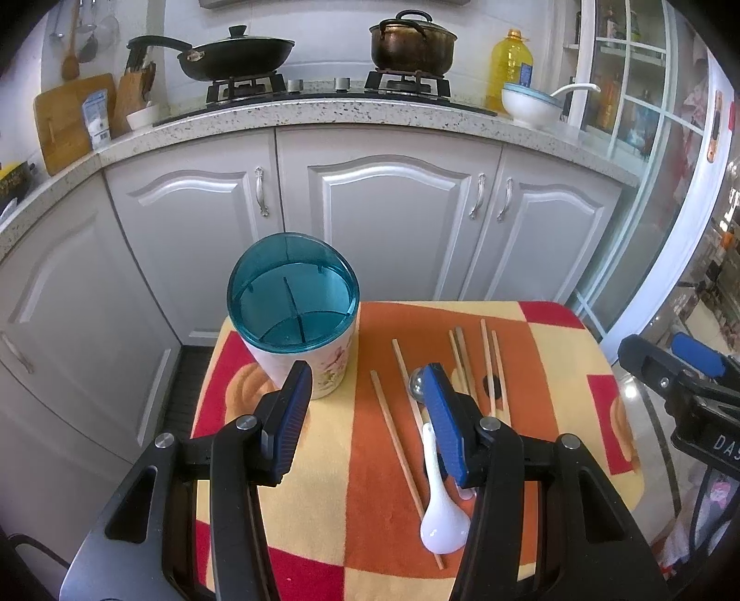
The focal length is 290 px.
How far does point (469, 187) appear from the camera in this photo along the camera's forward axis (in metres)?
0.53

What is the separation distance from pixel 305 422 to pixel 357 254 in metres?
0.43

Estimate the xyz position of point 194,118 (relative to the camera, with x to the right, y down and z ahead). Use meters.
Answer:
(-0.308, -0.330, 0.363)

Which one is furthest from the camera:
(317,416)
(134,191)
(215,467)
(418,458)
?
(134,191)

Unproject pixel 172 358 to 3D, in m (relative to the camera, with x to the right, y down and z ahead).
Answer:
(-0.641, 0.186, 0.776)

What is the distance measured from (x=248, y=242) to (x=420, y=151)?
1.349 feet

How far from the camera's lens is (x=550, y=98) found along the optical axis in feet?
1.24

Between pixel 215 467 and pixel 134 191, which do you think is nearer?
pixel 215 467

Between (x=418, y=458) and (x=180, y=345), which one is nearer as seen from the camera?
(x=418, y=458)

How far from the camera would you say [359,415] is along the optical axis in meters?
0.29

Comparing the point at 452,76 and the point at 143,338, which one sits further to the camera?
the point at 452,76

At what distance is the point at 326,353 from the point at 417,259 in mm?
478

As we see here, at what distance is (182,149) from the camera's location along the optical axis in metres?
0.41

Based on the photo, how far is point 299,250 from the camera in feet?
0.93

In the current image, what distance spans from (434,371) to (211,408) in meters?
0.28

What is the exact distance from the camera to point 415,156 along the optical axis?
0.48 metres

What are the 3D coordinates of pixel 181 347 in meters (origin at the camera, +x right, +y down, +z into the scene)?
(-0.646, 0.157, 0.838)

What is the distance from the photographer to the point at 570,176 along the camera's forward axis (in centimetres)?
49.7

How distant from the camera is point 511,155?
475 mm

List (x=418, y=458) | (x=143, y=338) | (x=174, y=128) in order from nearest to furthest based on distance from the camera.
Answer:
(x=418, y=458)
(x=174, y=128)
(x=143, y=338)

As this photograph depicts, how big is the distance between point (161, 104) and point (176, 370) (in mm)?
985

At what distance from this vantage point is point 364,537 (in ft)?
0.64

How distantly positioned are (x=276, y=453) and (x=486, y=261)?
70.9 cm
